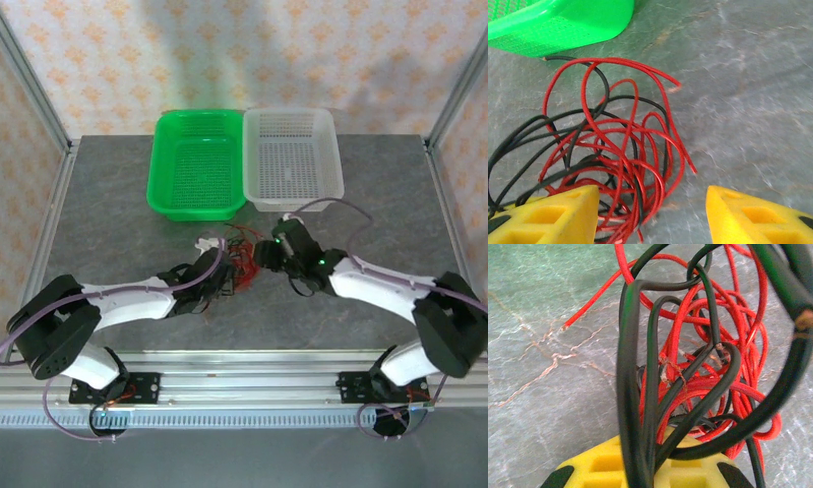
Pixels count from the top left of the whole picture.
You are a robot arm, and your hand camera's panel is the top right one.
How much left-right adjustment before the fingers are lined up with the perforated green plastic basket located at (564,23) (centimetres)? 8.4 centimetres left
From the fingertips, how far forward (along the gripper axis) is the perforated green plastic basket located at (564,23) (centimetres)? 14.0 centimetres
